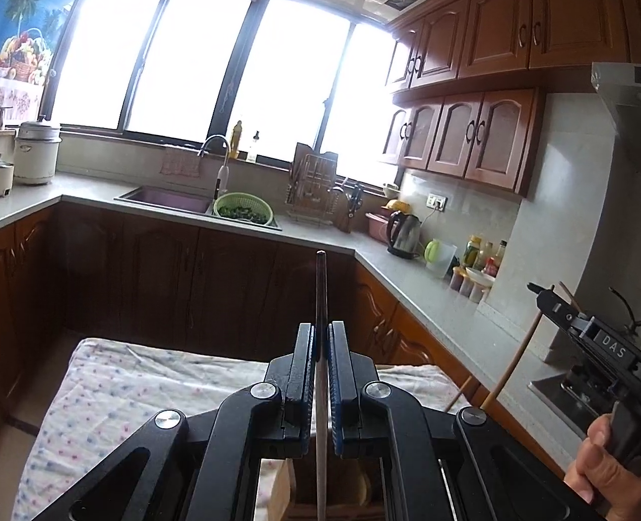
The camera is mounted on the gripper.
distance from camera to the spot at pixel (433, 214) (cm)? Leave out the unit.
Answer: 179.2
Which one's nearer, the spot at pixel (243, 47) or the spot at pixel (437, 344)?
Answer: spot at pixel (437, 344)
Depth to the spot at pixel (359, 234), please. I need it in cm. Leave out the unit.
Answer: 186.8
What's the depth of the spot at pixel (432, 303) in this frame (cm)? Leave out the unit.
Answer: 101.6
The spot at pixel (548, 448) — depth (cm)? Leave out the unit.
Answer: 40.8
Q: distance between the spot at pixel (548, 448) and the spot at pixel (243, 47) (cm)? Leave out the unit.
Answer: 234.4
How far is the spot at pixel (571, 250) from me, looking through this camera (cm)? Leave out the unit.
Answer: 72.7
